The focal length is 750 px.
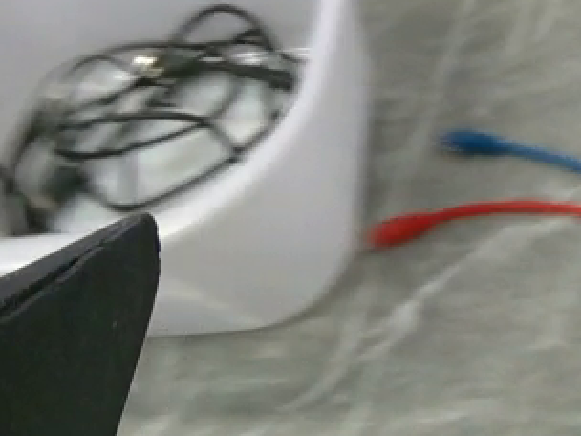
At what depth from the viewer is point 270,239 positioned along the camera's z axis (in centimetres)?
34.5

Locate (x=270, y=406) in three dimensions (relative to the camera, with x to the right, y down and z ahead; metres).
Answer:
(-0.009, 0.098, 0.410)

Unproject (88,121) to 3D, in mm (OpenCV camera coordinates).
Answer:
(-143, -71, 561)

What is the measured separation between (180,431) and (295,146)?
0.614 ft

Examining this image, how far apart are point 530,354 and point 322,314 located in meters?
0.117

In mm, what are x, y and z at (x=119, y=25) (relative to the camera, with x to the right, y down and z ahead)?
(-126, -144, 571)

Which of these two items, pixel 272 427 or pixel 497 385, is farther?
pixel 272 427

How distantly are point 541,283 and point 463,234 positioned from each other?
2.13 inches

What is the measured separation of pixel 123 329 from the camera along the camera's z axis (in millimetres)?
140

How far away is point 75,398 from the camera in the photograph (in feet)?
0.399

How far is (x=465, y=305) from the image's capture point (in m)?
0.399

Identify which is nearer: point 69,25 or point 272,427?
point 272,427

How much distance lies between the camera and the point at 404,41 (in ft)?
1.701

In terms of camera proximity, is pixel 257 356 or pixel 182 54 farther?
pixel 182 54

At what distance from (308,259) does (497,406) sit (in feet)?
0.386

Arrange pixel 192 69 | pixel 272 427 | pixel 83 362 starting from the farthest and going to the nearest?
1. pixel 192 69
2. pixel 272 427
3. pixel 83 362

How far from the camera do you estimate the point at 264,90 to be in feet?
1.709

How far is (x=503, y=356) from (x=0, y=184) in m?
0.374

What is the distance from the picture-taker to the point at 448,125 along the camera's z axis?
1.528 feet

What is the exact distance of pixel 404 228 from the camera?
0.430m

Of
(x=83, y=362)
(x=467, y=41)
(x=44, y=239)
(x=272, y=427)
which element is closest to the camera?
(x=83, y=362)

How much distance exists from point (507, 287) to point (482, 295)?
0.55 inches

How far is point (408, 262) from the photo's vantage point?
0.425 metres
